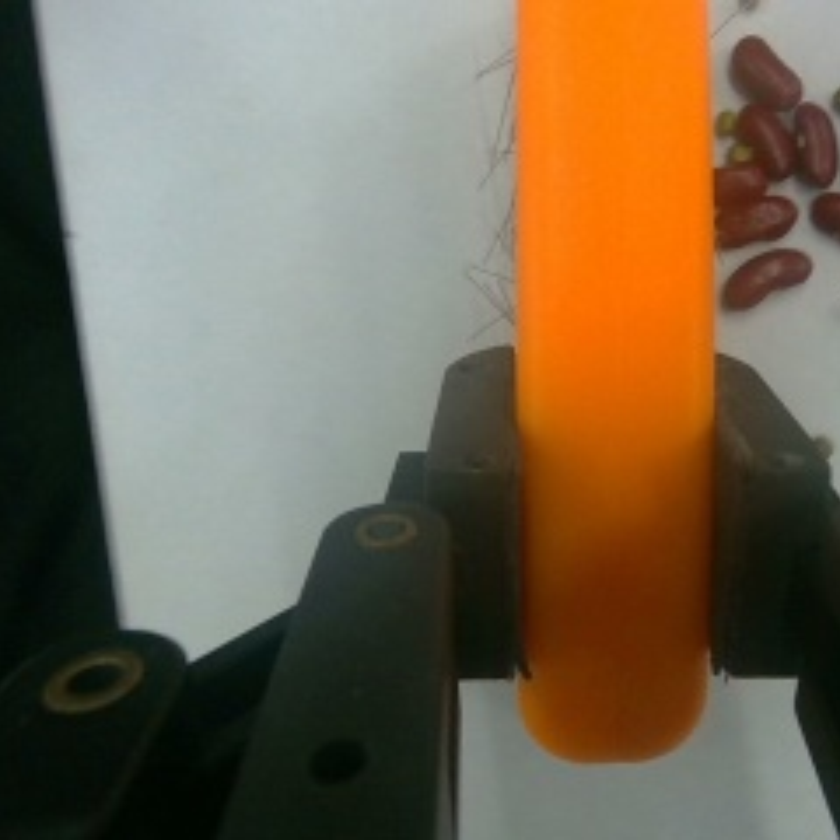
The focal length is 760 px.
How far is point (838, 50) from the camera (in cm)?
14.4
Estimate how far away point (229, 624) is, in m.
0.172
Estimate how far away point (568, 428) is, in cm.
8.4
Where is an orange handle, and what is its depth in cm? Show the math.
Pixel: (614, 54)
Edges: (519, 381), (712, 381)
Size in the image = 712 - 519 = 193 px
Physical size: about 2.2 cm
Distance from the camera = focal length * physical size / size in the image = 760 * 2.2 / 193 = 8.7 cm
